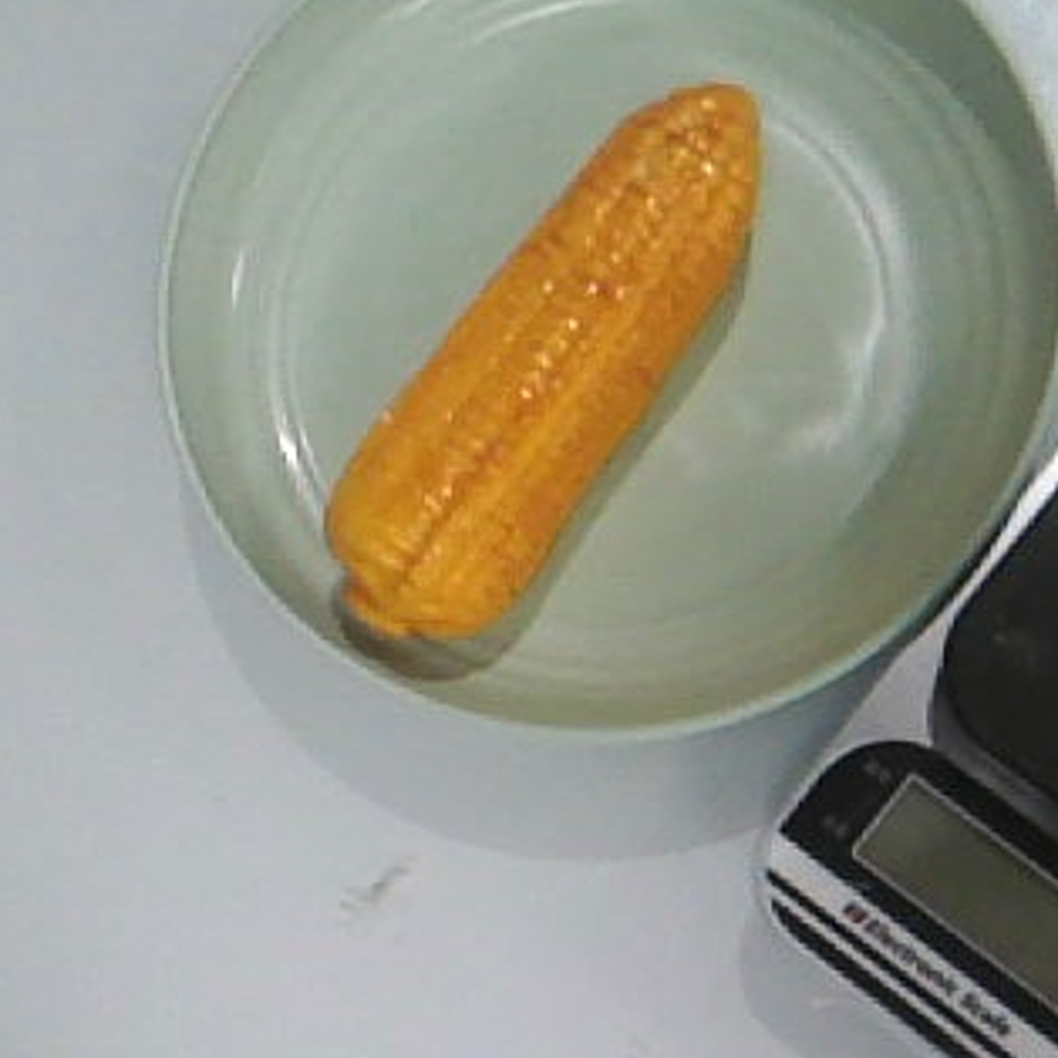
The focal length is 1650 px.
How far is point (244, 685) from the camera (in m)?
0.383
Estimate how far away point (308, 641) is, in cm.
38.3
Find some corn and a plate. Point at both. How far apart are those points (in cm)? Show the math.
Corn: at (473, 466), depth ≈ 33.4 cm
Plate: at (840, 439), depth ≈ 36.6 cm
Difference in the image plane ≈ 7.7 cm
Depth difference = 36.6 - 33.4 = 3.2 cm
Total distance = √(difference in the image plane² + depth difference²) = √(7.7² + 3.2²) = 8.3 cm
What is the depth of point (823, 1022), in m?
0.359
